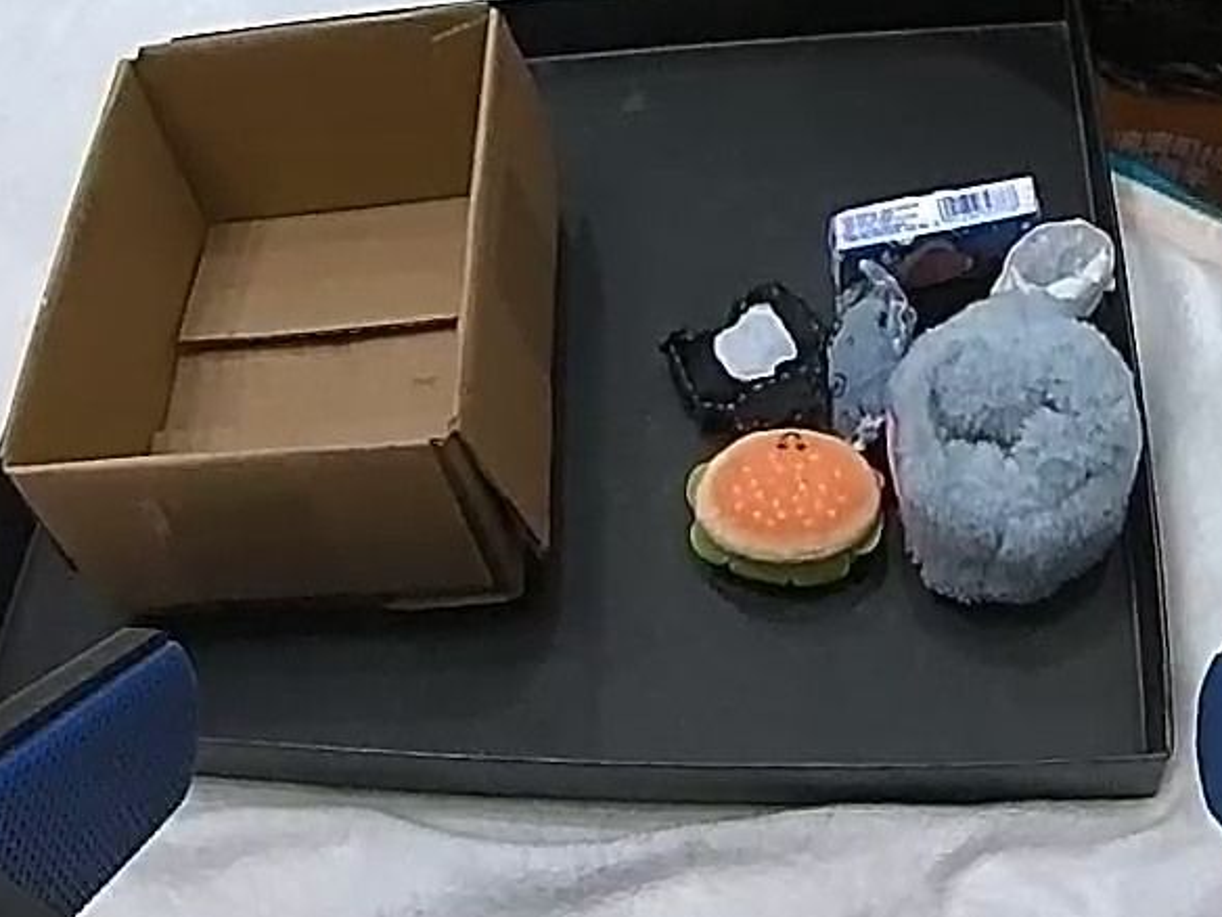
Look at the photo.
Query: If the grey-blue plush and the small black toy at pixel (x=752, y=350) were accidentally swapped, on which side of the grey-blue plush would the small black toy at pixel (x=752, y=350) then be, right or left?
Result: right
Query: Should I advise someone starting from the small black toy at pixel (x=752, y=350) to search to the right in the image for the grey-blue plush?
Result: yes
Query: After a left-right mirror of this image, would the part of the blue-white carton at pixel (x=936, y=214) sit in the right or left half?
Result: left
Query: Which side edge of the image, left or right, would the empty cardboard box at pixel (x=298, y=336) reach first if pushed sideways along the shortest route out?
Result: left
